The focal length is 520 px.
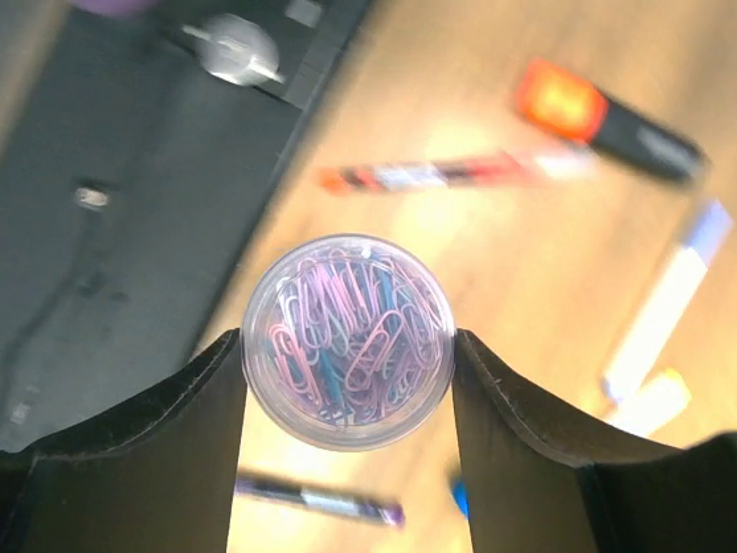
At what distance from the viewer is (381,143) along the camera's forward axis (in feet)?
0.886

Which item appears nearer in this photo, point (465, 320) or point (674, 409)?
point (465, 320)

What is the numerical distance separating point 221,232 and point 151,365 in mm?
80

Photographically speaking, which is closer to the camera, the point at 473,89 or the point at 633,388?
the point at 473,89

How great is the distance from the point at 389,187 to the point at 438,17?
90mm

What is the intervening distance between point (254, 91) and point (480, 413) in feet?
0.695

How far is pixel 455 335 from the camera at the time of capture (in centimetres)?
14.3

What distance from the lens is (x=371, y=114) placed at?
26.8 centimetres

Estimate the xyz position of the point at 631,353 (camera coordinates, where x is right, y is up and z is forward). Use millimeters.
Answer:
(150, -44, 293)

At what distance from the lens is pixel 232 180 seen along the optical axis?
0.865ft

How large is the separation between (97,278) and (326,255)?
0.167m

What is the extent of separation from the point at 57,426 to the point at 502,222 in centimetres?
26.0

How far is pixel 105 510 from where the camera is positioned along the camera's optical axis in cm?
6.5

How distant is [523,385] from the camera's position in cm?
10.0

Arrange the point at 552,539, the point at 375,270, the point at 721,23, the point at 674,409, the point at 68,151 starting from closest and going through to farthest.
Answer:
the point at 552,539
the point at 375,270
the point at 68,151
the point at 721,23
the point at 674,409

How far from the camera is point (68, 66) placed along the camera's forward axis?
24.8 cm

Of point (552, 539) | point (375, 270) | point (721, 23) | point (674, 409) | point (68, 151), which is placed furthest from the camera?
point (674, 409)

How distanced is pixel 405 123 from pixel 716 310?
0.215 meters

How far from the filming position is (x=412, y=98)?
0.269m

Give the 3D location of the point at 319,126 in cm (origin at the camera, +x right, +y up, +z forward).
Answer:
(-2.5, 7.7, 26.6)

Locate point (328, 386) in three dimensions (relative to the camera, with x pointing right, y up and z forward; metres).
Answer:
(-0.011, -0.032, 0.150)

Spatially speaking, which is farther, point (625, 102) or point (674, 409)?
point (674, 409)

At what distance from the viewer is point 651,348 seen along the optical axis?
303mm
